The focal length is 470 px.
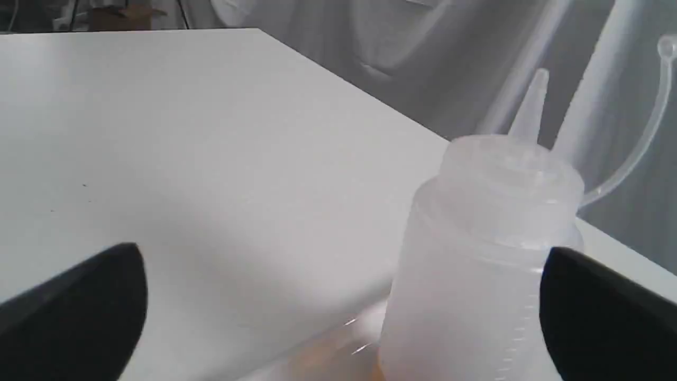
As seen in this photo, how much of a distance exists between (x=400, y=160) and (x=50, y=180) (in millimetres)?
366

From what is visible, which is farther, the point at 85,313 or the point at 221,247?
the point at 221,247

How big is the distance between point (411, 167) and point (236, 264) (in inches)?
10.80

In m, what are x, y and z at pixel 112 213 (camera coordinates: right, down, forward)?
(-0.184, 0.028, 0.385)

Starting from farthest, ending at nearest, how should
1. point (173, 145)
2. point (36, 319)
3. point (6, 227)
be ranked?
point (173, 145)
point (6, 227)
point (36, 319)

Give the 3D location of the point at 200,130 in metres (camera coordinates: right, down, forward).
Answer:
(-0.160, -0.055, 0.543)

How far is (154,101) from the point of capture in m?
0.583

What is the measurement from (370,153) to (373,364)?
12.33 inches

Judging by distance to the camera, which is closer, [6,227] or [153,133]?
[6,227]

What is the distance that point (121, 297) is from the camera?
95 mm

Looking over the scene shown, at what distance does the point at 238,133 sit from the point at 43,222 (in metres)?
0.237

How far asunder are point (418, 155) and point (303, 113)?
0.167 metres

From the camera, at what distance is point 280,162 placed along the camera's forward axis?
1.691ft

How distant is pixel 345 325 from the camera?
335mm

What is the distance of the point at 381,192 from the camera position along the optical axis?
1.652 feet

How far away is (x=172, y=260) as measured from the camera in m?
0.355

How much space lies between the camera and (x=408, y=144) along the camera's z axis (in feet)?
2.067

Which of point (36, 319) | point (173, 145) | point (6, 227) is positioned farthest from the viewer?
point (173, 145)

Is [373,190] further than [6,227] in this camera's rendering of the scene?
Yes

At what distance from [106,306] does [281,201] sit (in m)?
0.363

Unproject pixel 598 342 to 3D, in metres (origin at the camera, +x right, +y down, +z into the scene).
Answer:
(0.048, 0.030, 0.088)

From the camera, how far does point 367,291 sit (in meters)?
0.370

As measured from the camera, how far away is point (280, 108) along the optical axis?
25.29 inches
